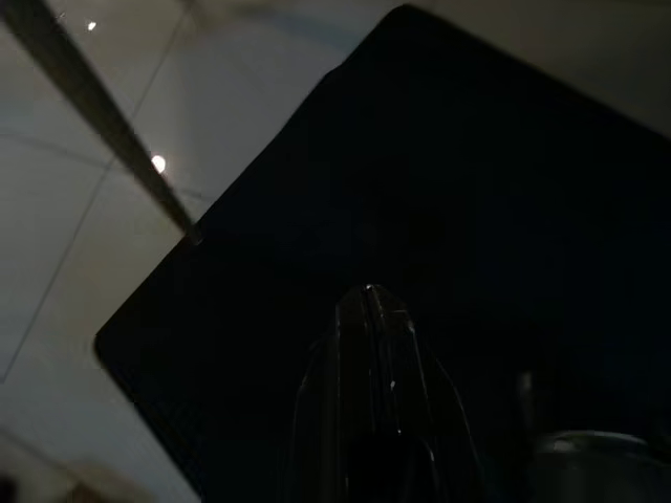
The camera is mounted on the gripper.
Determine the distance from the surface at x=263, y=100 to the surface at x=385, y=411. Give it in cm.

98.0

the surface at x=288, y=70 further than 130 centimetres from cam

no

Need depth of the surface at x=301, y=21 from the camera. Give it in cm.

98.4

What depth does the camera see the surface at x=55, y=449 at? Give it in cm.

89.3

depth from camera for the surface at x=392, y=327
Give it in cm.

8.4

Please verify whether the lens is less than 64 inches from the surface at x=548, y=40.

yes

